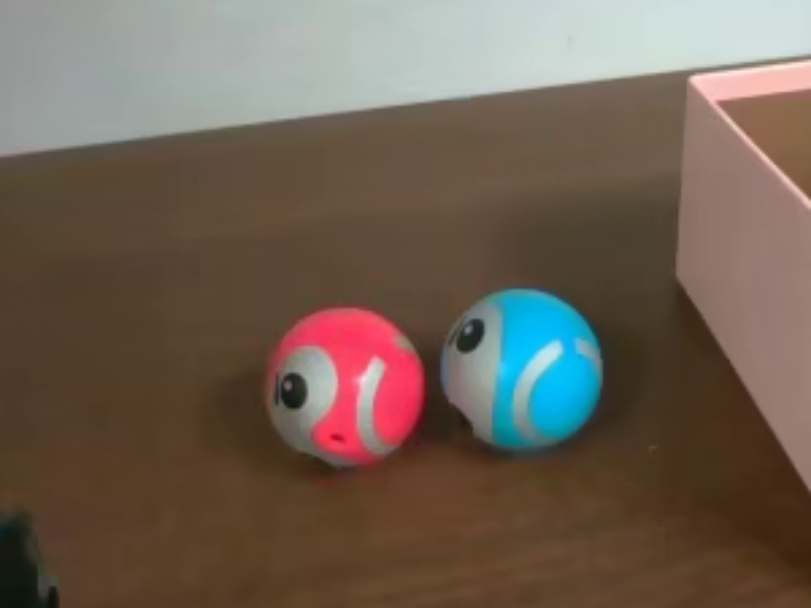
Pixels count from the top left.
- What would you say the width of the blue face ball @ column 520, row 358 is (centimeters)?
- About 5.4 centimeters
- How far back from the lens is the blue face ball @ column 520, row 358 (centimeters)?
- About 30.1 centimeters
